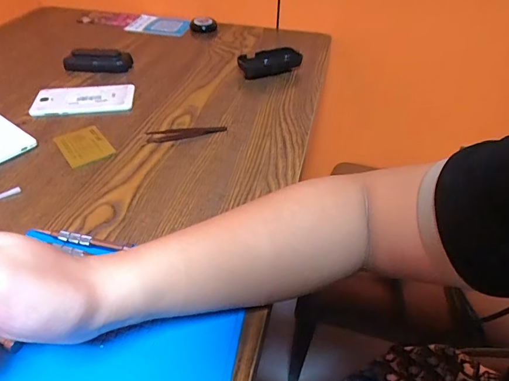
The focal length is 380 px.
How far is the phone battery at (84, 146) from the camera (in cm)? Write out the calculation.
Edges: (62, 153), (106, 138)
True size ≈ 6.1 cm
Size in pixels = √((106 - 62)² + (153 - 138)²) = 46 px
Depth = focal length · true size / size in pixels = 380 · 6.1 / 46 = 50.4 cm
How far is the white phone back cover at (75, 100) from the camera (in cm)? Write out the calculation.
Edges: (31, 104), (134, 98)
True size ≈ 15.5 cm
Size in pixels = √((134 - 31)² + (104 - 98)²) = 103 px
Depth = focal length · true size / size in pixels = 380 · 15.5 / 103 = 57.2 cm
